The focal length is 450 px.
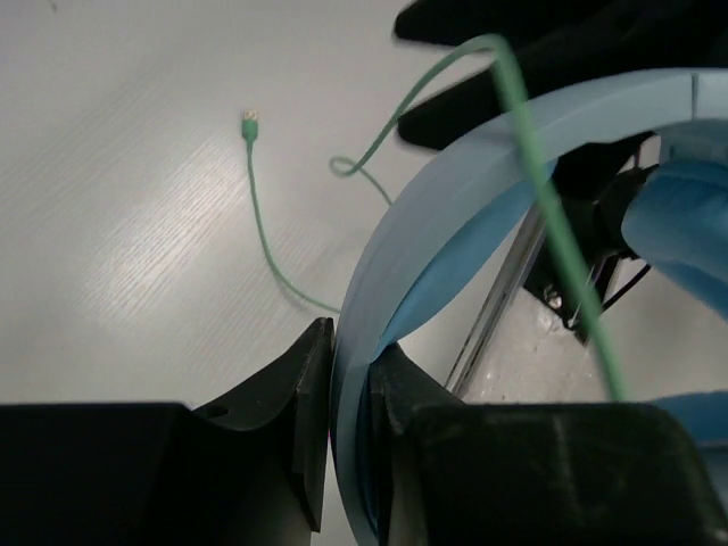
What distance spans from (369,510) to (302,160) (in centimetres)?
38.6

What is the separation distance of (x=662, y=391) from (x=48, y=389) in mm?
645

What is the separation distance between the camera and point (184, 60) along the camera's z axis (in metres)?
0.435

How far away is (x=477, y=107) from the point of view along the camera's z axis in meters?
0.155

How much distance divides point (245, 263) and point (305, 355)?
314mm

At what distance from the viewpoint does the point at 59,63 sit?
39.2 centimetres

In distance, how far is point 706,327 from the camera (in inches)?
23.98

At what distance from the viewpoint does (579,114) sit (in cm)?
8.9

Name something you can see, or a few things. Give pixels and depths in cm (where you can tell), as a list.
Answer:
- white desk (138,226): 37.9 cm
- light blue over-ear headphones (455,193): 9.2 cm
- thin pale-green rubbery cable (267,246)

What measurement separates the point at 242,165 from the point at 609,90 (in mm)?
385

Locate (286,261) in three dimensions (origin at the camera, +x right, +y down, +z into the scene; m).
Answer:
(-0.076, -0.017, 0.419)

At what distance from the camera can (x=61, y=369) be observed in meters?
0.333

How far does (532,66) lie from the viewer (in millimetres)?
142

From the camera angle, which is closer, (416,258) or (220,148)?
(416,258)

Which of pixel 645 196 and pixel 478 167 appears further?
pixel 645 196

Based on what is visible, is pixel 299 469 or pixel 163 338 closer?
pixel 299 469

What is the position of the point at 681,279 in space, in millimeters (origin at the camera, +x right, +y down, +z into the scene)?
(98, 0, 137)

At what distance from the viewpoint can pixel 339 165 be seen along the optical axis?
1.533 feet
